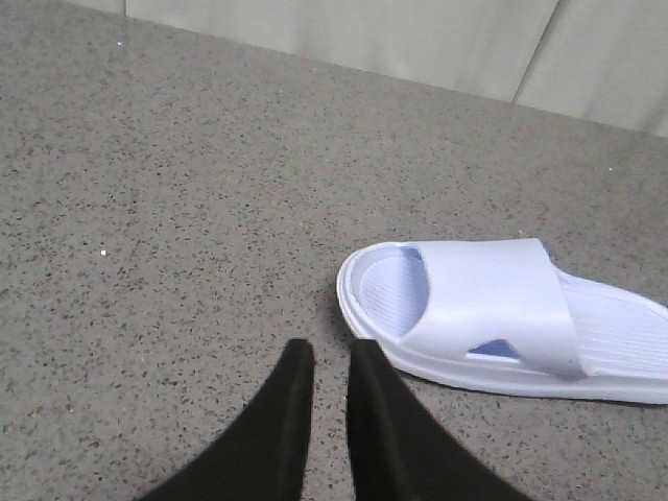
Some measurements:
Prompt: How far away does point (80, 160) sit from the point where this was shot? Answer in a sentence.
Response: The depth at point (80, 160) is 0.358 metres.

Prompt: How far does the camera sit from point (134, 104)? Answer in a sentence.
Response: In this image, the depth of point (134, 104) is roughly 0.420 metres.

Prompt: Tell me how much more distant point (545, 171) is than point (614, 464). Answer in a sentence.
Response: The offset in depth of point (545, 171) relative to point (614, 464) is 0.219 metres.

